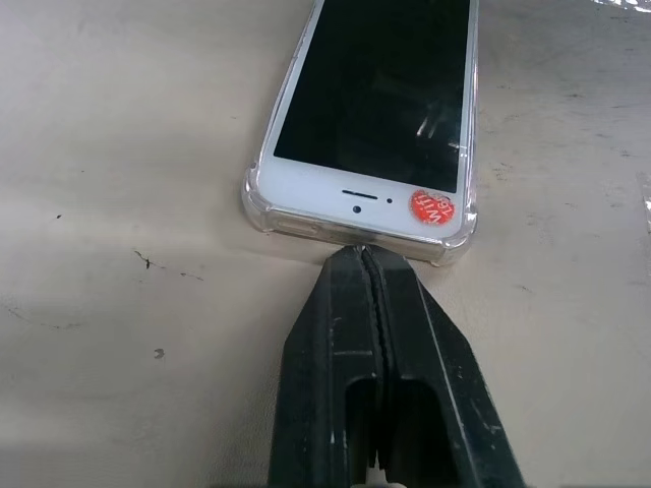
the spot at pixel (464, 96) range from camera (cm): 11.9
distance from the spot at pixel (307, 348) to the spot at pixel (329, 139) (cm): 6.5
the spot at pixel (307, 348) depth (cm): 6.3
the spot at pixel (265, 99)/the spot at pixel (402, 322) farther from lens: spot at pixel (265, 99)
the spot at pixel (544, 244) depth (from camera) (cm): 11.0
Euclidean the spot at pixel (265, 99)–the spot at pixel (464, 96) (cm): 6.0
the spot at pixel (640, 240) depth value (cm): 11.2
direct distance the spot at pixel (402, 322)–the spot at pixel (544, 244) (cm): 6.6
